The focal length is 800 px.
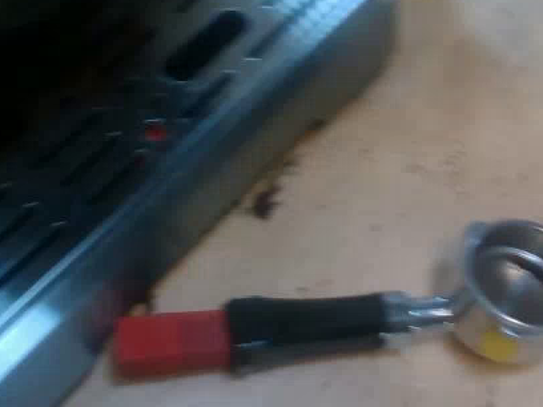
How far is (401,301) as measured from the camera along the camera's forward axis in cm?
35.6

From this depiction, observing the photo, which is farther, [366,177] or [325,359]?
[366,177]

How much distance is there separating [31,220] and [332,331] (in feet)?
0.44

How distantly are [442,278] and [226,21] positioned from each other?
0.16 metres

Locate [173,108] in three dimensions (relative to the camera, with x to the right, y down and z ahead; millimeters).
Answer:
(-44, -43, 369)

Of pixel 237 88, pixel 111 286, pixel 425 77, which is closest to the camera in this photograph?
pixel 111 286

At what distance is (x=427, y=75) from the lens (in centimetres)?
47.2

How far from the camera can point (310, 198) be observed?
415 mm

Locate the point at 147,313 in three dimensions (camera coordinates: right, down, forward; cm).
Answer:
(-5.8, 5.1, 37.0)

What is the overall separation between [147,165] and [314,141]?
11.8cm

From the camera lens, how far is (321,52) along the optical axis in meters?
0.40

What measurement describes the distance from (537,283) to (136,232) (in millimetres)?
182

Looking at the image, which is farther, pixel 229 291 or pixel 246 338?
pixel 229 291

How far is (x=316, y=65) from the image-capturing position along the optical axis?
0.40 m

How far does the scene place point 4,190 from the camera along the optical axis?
0.34m

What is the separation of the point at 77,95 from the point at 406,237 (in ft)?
0.57

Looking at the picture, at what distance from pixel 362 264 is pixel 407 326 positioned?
0.05 metres

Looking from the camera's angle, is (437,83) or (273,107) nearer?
(273,107)

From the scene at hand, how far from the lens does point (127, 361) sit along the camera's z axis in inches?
12.94

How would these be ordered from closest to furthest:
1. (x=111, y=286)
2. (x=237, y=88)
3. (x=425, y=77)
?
(x=111, y=286) → (x=237, y=88) → (x=425, y=77)

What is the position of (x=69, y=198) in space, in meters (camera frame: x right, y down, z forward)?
(-0.084, -0.002, 0.336)

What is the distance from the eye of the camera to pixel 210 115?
1.210ft

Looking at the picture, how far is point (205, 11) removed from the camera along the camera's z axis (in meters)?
0.41
